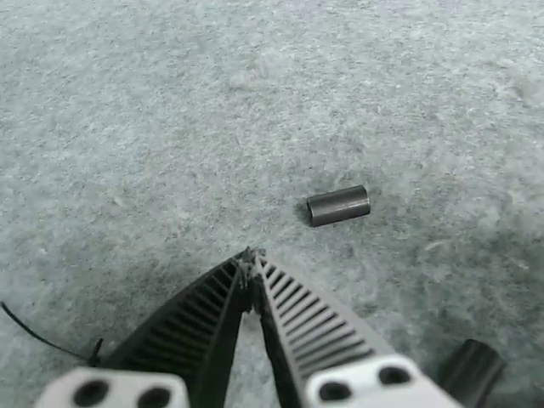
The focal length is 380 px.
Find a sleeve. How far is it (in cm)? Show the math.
Pixel: (338, 205)
Edges: (309, 212), (369, 198)
Size in the image = √((369 − 309)² + (212 − 198)²) = 62 px
Physical size ≈ 3.5 cm
Distance = focal length × physical size / size in the image = 380 × 3.5 / 62 = 21.5 cm
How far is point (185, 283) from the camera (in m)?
0.215
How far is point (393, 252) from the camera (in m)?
0.210
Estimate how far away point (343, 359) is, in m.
0.083
